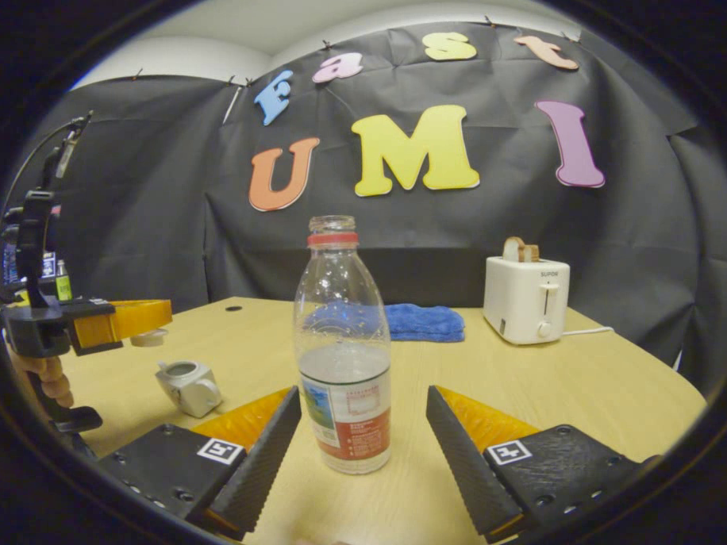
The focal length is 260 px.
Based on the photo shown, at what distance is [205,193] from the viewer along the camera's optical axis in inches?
44.94

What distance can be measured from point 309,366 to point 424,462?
15.4 cm

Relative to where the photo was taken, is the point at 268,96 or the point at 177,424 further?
the point at 268,96

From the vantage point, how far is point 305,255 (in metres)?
0.853

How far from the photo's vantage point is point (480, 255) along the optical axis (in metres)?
0.607

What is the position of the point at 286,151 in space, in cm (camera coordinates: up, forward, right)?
(55.9, 90.4, -31.3)

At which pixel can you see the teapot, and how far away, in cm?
(189, 388), 20.1 cm

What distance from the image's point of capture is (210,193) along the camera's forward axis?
3.760 ft

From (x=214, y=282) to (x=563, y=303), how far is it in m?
1.349

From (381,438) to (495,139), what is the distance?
2.469ft

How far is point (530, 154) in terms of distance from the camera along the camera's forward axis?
0.488m

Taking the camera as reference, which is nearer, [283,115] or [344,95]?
[344,95]

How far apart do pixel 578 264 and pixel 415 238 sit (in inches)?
18.07

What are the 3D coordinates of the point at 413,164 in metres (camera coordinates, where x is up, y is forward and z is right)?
(0.351, 0.664, 0.140)

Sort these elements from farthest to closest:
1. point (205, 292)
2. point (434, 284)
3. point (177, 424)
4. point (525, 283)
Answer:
point (205, 292) → point (434, 284) → point (525, 283) → point (177, 424)

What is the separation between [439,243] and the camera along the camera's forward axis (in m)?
0.647

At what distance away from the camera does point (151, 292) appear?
0.871m

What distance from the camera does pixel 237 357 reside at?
0.396 m
